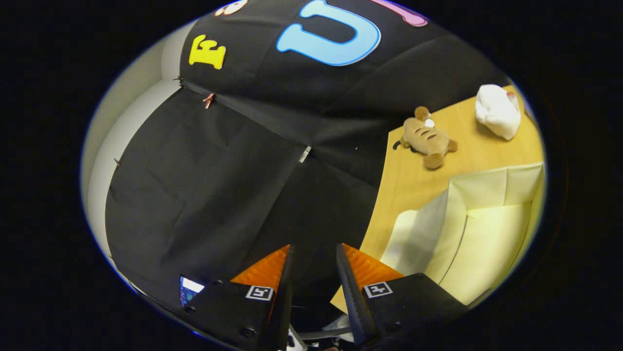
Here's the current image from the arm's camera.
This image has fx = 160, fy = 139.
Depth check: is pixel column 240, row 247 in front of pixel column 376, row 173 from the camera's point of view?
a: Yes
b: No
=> a
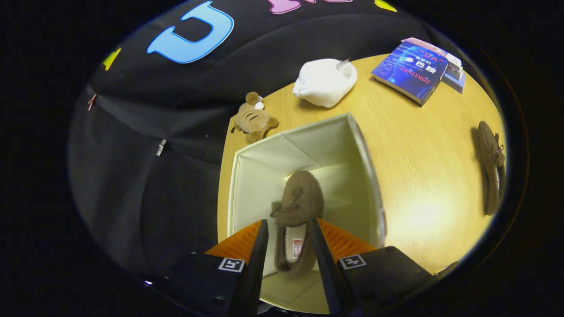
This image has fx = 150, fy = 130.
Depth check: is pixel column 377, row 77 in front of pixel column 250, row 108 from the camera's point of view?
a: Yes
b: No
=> a
